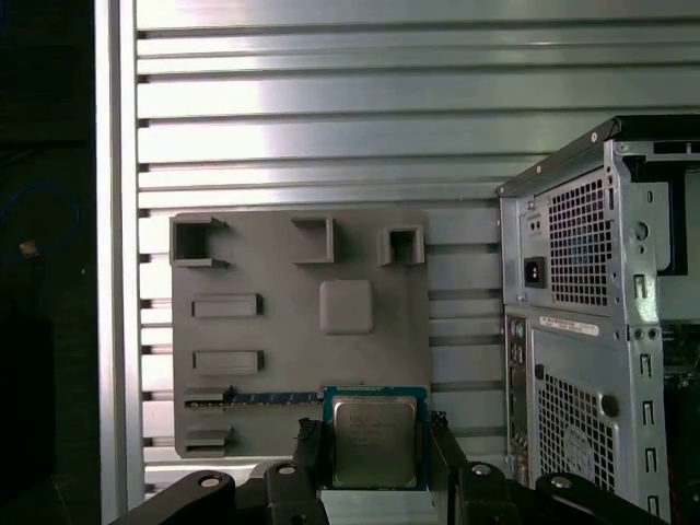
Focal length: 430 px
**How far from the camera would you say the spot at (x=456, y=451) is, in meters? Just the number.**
0.127

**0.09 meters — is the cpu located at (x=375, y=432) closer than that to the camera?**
no

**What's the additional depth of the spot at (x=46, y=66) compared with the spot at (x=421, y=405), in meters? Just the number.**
1.073

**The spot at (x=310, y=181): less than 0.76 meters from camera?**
yes

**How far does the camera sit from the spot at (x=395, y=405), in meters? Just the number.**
0.151

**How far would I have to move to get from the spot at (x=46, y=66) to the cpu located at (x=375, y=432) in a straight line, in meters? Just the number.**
1.530

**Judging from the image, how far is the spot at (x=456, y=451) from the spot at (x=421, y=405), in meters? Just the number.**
0.028

